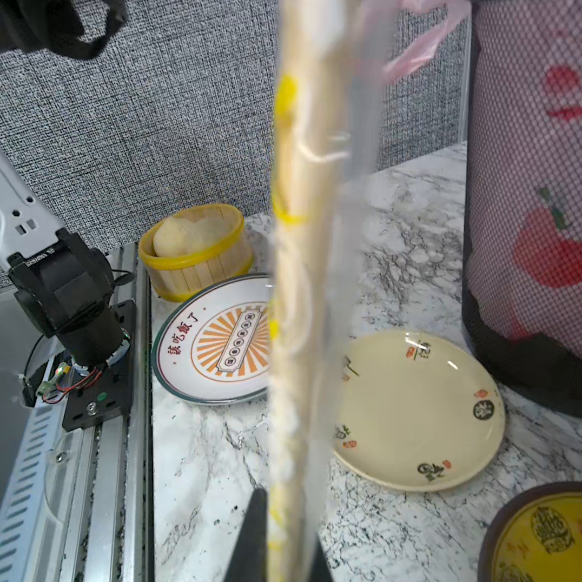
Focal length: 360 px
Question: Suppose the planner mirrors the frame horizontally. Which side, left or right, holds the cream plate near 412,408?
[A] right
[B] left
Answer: [B] left

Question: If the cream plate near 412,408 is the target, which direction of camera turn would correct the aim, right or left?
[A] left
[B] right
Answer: [B] right

